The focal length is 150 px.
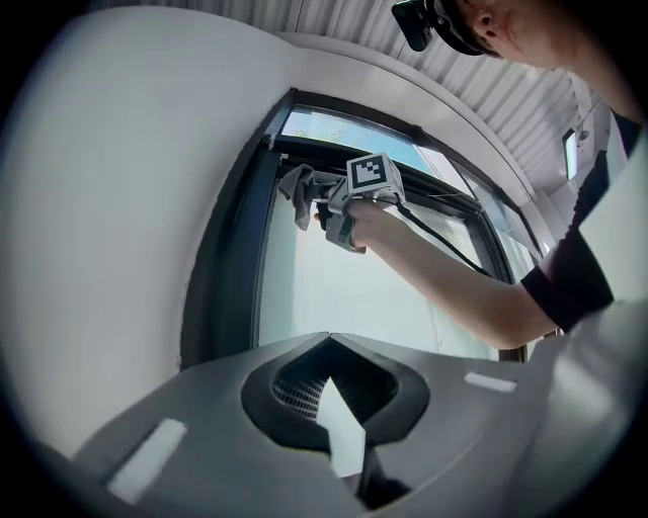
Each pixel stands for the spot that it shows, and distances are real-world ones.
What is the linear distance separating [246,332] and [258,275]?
8.2cm

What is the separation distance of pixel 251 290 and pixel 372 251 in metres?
0.283

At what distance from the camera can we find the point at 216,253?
0.194 meters

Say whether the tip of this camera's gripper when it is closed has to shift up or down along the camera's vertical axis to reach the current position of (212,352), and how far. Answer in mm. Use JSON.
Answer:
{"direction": "down", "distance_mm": 68}

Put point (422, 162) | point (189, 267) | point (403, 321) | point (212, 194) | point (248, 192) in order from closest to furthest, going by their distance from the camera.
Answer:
point (189, 267)
point (212, 194)
point (248, 192)
point (403, 321)
point (422, 162)

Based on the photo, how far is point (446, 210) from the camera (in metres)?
0.513

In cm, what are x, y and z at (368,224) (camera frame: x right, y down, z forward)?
(6.7, -5.2, 22.6)

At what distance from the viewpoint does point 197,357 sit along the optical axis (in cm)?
13.4

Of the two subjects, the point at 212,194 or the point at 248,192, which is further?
the point at 248,192

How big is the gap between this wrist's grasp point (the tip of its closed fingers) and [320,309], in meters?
0.180

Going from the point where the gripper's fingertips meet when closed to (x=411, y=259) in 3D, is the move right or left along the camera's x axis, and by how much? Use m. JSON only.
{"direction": "right", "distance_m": 0.115}

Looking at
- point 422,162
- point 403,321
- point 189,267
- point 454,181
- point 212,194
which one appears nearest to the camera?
point 189,267

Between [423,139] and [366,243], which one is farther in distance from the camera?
[423,139]

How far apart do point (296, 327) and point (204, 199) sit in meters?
0.268

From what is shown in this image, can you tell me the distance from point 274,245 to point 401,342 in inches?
13.58

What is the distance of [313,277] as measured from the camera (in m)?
0.306

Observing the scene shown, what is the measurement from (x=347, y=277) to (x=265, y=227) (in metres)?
0.193

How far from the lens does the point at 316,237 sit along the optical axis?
0.346 m

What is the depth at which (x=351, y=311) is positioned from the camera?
0.295m

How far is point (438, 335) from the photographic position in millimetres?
311

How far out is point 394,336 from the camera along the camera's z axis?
29.0 centimetres

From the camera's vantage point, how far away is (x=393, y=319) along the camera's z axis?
0.306 meters

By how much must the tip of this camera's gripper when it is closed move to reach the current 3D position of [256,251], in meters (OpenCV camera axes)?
(-0.108, -0.063, 0.104)

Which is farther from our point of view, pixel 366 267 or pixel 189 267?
pixel 366 267

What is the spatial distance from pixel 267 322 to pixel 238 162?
0.330 metres

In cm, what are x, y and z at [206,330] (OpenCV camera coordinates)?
(-15.1, 9.3, 15.6)

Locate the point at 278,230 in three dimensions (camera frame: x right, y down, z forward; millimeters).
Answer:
(-102, -62, 332)
